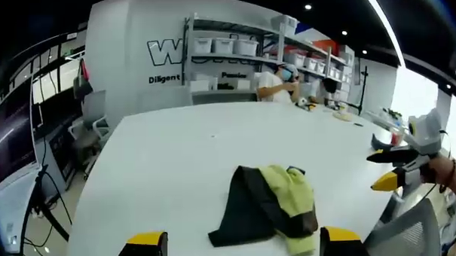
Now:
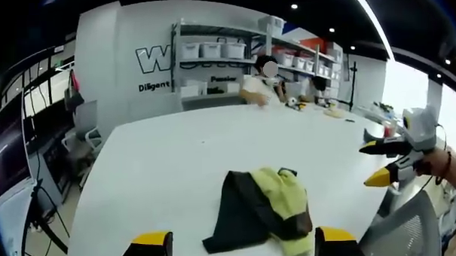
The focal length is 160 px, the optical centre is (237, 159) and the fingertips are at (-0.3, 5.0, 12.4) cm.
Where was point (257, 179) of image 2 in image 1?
[266, 175]
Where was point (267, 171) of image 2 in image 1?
[276, 168]
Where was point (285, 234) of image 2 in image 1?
[291, 232]
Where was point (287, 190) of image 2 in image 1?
[295, 189]
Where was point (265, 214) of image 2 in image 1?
[272, 211]
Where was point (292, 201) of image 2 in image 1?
[299, 199]
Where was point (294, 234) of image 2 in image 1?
[300, 232]
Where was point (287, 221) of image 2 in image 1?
[294, 219]
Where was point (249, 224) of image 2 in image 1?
[256, 220]
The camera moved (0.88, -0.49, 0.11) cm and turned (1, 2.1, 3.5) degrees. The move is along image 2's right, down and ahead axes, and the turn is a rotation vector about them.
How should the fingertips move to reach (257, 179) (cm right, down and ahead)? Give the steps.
Same point in image 1: (266, 175)
Lens distortion: small
Without the rotation = (266, 175) rotated by (-1, -2.1, -3.5) degrees = (261, 176)
Disparity in x = 261 - 257 = 4 px, too small to triangulate
Estimated depth: about 34.1 cm
Right of the camera: about 4.4 cm
Down from the camera: about 4.4 cm
Offset = (right, down, depth) - fingertips = (4.4, 4.4, 34.1) - (-0.3, 5.0, 12.4) = (4.7, -0.6, 21.7) cm
Would the fingertips close on that exact spot? no
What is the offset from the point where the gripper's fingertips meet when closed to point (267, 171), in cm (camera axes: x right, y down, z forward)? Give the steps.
Same point in image 1: (276, 168)
Lens distortion: small
Without the rotation = (276, 168) rotated by (-1, -2.1, -3.5) degrees = (270, 169)
Disparity in x = 270 - 267 = 3 px, too small to triangulate
Estimated depth: about 36.5 cm
Right of the camera = (x - centre x) * depth / focal length = (267 - 237) * 36.5 / 160 = 6.8 cm
Down from the camera = (y - centre y) * depth / focal length = (171 - 159) * 36.5 / 160 = 2.7 cm
Offset = (right, down, depth) - fingertips = (6.8, 2.7, 36.5) - (-0.3, 5.0, 12.4) = (7.1, -2.3, 24.1) cm
Would the fingertips close on that exact spot? no
